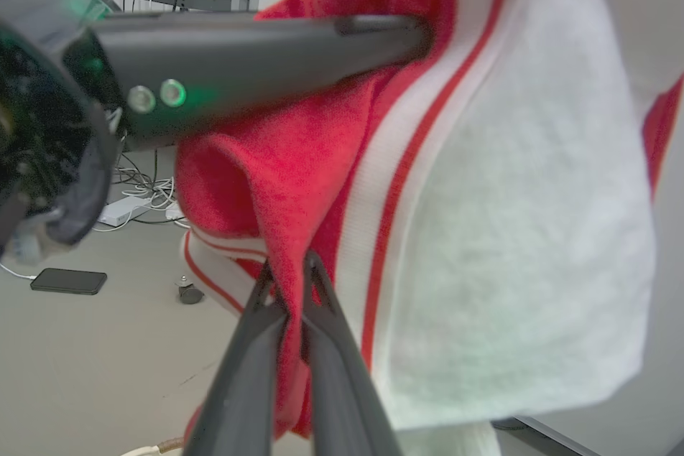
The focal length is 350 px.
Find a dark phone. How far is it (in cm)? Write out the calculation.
Pixel: (67, 281)
Edges: (36, 278), (103, 284)
Apparent size = √((103 − 36)² + (284 − 278)²) = 67 px
True size ≈ 17.5 cm
Depth = focal length × true size / apparent size = 350 × 17.5 / 67 = 91.4 cm
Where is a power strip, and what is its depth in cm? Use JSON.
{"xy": [128, 207], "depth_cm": 123.7}
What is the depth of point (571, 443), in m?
0.606
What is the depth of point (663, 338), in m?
0.484
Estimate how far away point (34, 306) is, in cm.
80.8
